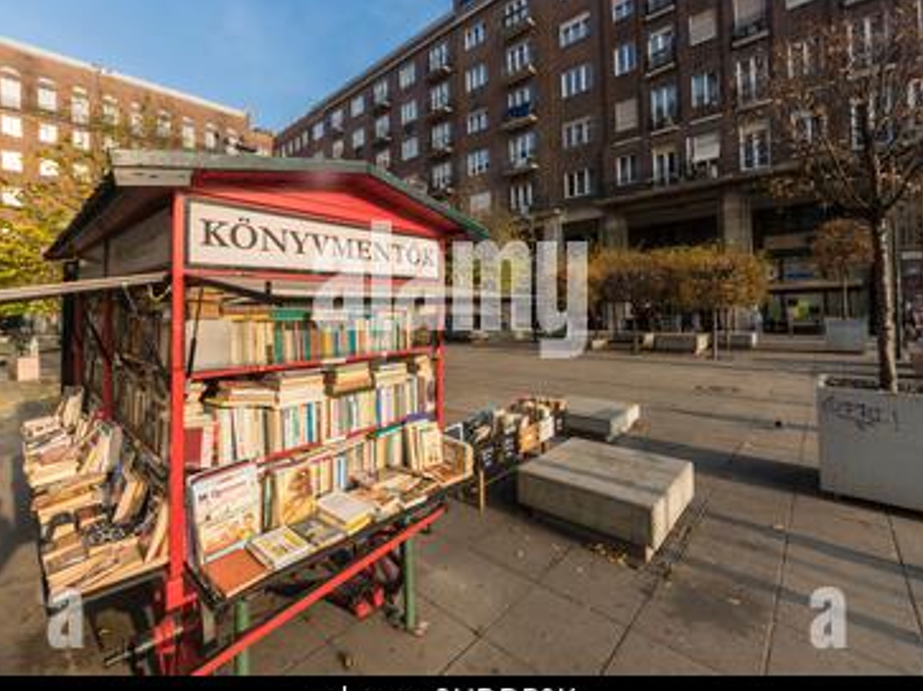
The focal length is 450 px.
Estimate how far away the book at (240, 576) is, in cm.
259.6
